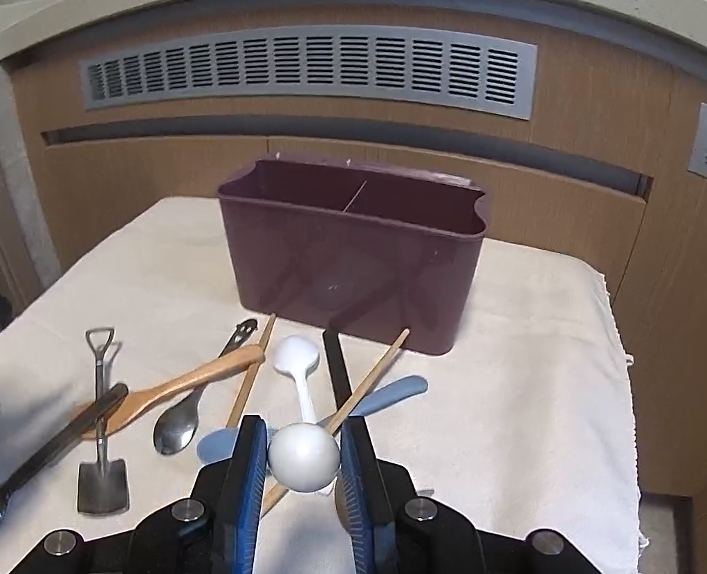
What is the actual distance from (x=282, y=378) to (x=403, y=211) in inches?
6.15

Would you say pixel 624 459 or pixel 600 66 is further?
pixel 600 66

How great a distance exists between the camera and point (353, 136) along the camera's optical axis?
18.10 inches

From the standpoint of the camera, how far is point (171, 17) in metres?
0.410

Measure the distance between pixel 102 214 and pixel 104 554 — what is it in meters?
0.690

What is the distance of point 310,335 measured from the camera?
0.325 meters

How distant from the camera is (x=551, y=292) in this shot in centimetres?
37.4

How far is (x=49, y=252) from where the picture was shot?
685 mm

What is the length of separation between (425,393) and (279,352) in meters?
0.108

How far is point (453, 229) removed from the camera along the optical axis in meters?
0.320

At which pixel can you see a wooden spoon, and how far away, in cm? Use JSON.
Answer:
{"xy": [181, 384], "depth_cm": 26.6}

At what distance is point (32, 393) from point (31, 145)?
572 mm

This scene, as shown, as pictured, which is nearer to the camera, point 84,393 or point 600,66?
point 84,393

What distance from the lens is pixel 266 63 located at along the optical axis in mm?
423

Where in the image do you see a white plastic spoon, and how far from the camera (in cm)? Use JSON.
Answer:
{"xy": [297, 356], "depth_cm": 29.5}

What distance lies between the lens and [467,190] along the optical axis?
304mm

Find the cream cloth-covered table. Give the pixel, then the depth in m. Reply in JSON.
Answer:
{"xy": [527, 402], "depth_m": 0.269}

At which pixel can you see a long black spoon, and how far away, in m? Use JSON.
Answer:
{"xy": [41, 458], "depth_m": 0.206}

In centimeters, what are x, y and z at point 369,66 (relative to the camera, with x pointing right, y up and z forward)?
(2.2, 22.9, 40.1)

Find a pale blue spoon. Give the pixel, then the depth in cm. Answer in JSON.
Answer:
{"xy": [399, 391], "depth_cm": 27.3}

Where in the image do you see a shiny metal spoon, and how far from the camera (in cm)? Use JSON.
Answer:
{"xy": [178, 433], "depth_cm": 24.0}

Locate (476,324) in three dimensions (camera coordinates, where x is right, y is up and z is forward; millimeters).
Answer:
(101, -30, 339)

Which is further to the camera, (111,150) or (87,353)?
(111,150)
